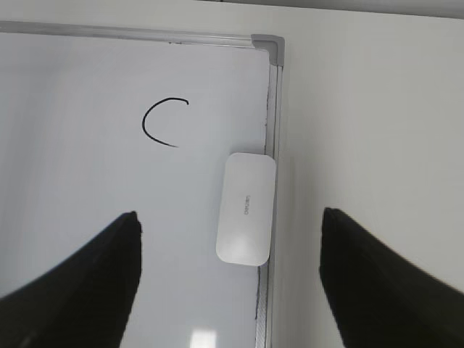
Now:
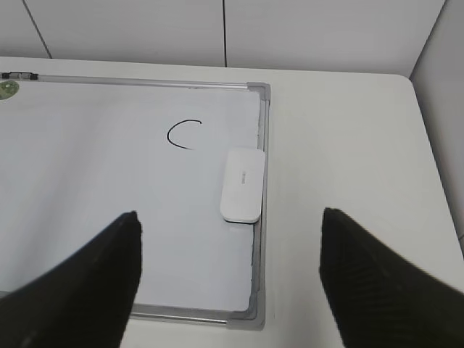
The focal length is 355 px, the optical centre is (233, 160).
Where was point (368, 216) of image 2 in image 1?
[406, 250]
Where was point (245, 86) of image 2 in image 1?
[249, 41]
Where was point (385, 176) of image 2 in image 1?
[432, 190]
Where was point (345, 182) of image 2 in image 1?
[379, 198]
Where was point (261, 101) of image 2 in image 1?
[271, 67]
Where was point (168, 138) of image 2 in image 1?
[144, 127]
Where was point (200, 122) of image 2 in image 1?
[187, 102]
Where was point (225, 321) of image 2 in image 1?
out of view
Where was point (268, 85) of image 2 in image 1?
[282, 39]
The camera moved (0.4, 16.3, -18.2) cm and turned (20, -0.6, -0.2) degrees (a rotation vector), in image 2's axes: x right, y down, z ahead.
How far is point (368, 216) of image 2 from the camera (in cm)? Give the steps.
In image 1: (406, 250)
Lens distortion: small
Without the rotation = (406, 250) rotated by (-20, 0.6, 0.2) degrees = (441, 403)
Shift in y = 403 - 216 = 187 px
Pixels from centre = 403 - 160 = 243 px
Depth = (focal length * move down - pixels from centre * move ahead) / shift = (355 * 16.3 - 243 * (-18.2)) / 187 = (5786.5 - (-4422.6)) / 187 = 10209.1 / 187 = 54.6 cm
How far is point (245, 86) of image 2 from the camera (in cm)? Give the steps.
In image 1: (249, 41)
Lens distortion: small
Without the rotation = (249, 41) rotated by (-20, 0.6, 0.2) degrees = (252, 169)
Shift in y = 169 - 86 = 83 px
Pixels from centre = 169 - 160 = 9 px
Depth = (focal length * move down - pixels from centre * move ahead) / shift = (355 * 16.3 - 9 * (-18.2)) / 83 = (5786.5 - (-163.8)) / 83 = 5950.3 / 83 = 71.7 cm
